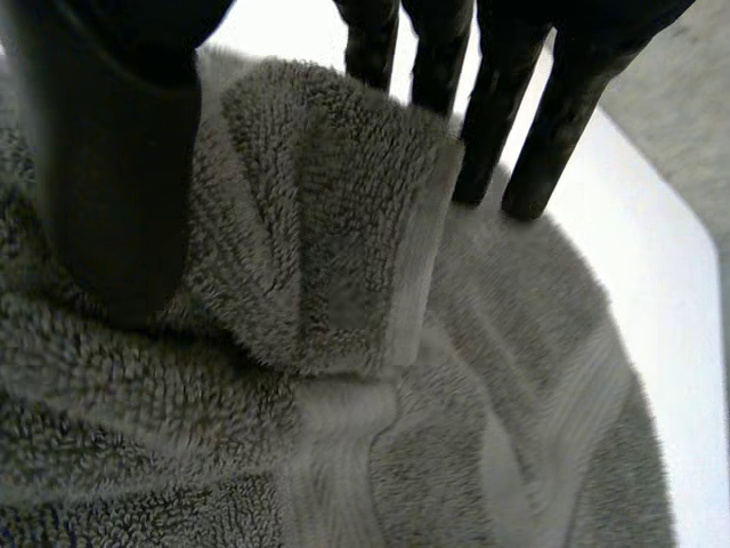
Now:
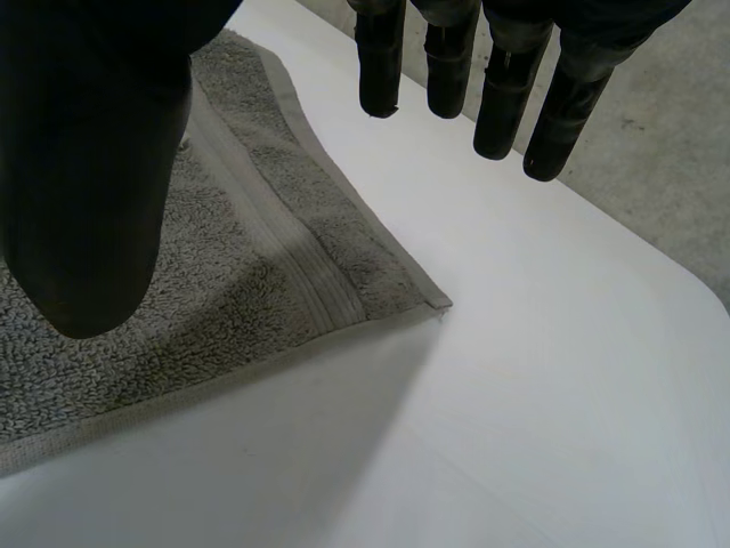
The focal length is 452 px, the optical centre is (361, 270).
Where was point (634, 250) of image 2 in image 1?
[642, 182]
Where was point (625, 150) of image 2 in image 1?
[667, 65]
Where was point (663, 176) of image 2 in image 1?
[700, 103]
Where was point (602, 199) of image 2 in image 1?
[626, 119]
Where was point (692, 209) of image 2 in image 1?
[720, 147]
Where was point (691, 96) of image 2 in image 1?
out of view
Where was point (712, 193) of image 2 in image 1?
out of view
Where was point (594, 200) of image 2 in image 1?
[617, 119]
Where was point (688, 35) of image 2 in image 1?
out of view
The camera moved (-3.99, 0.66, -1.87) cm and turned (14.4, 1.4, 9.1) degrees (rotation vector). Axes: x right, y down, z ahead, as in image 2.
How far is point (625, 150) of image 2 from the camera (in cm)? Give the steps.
Same point in image 1: (667, 65)
Lens distortion: small
With the camera's turn undone = (667, 65) rotated by (-14.4, -1.4, -9.1) degrees = (602, 153)
Shift in x = 602 - 625 = -23 px
Pixels from centre = 602 - 361 = 241 px
Depth = (focal length * move right - pixels from centre * move ahead) / shift = (452 * (-3.99) - 241 * (-1.87)) / (-23) = (-1803.48 - (-450.67)) / (-23) = -1352.81 / (-23) = 58.8 cm
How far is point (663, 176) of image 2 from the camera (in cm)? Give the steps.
Same point in image 1: (700, 103)
Lens distortion: small
With the camera's turn undone = (700, 103) rotated by (-14.4, -1.4, -9.1) degrees = (641, 179)
Shift in x = 641 - 663 = -22 px
Pixels from centre = 641 - 361 = 280 px
Depth = (focal length * move right - pixels from centre * move ahead) / shift = (452 * (-3.99) - 280 * (-1.87)) / (-22) = (-1803.48 - (-523.6)) / (-22) = -1279.88 / (-22) = 58.2 cm
